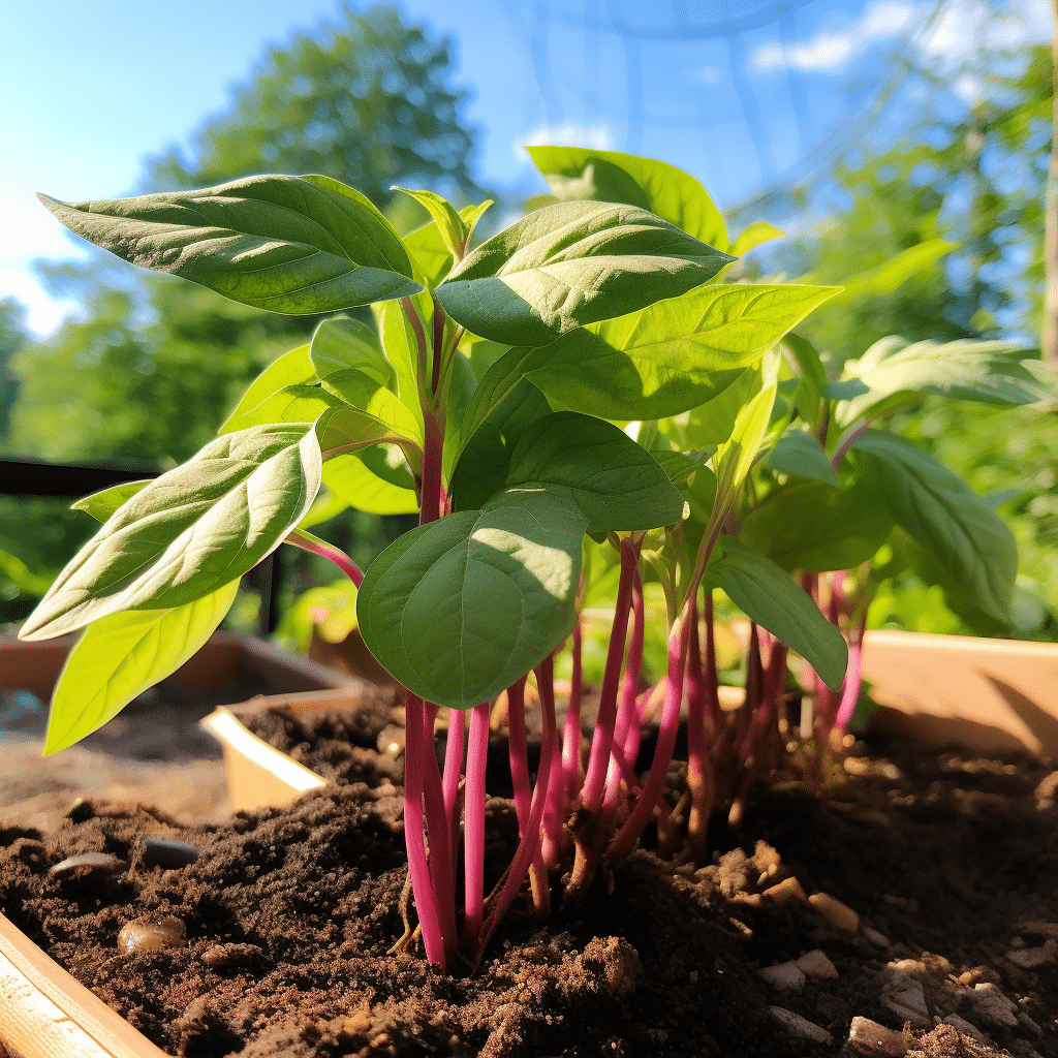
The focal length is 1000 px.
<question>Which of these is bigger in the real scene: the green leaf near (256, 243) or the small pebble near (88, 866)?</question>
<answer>It'd be the green leaf.</answer>
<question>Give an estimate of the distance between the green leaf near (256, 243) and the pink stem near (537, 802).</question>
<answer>Close to 0.17 m.</answer>
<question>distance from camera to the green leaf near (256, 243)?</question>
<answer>I'd estimate 0.23 m.</answer>
